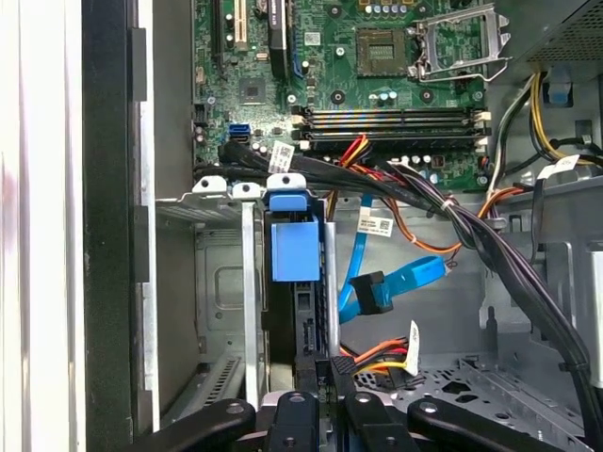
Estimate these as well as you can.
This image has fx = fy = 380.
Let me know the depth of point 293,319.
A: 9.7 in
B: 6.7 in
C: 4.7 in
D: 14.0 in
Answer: B
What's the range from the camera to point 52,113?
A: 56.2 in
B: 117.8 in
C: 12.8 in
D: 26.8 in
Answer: C
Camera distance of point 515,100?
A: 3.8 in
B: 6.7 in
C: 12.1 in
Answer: C
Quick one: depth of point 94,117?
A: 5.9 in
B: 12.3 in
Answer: A
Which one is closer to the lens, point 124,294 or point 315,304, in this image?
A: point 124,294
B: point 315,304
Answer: A
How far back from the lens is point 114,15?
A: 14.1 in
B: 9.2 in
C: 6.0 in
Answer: C
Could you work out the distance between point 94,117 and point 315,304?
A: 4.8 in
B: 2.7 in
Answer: A
